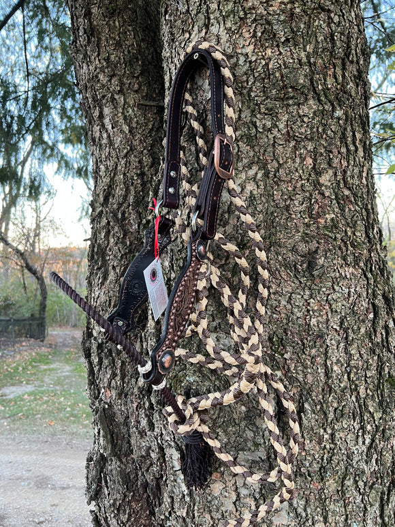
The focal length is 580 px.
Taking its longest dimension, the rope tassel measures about 0.088 m.
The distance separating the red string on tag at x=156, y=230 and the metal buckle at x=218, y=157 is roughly 0.175 m.
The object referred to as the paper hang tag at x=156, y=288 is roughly 0.092 m long.
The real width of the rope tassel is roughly 0.038 m.
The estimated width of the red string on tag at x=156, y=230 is 0.004 m.
